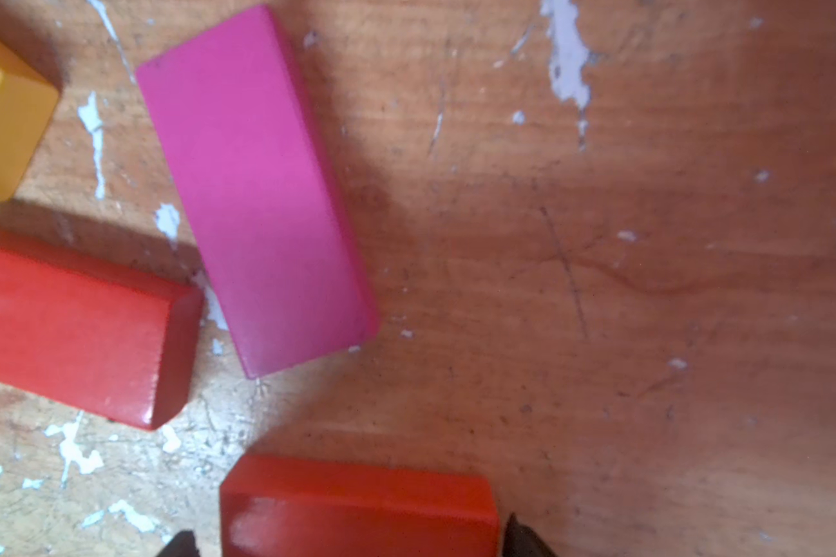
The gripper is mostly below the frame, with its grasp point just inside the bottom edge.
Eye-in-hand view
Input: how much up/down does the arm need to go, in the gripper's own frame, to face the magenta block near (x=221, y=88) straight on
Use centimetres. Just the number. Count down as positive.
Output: -8.6
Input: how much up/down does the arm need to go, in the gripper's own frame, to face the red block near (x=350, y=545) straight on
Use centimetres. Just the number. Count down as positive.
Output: -0.7
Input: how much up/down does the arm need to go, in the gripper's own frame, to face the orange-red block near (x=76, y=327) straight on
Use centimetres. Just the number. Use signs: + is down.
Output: -4.4
